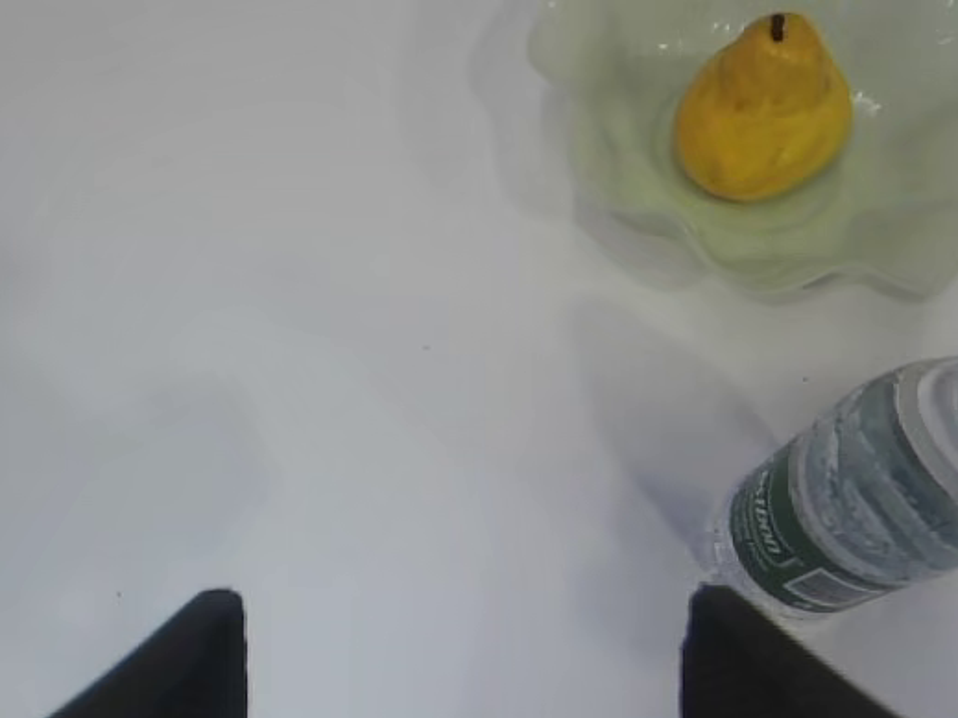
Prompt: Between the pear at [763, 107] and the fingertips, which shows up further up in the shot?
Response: the pear at [763, 107]

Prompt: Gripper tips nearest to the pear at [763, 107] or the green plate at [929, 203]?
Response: the pear

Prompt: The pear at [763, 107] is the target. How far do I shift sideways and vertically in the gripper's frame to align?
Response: right: 124 mm, up: 56 mm

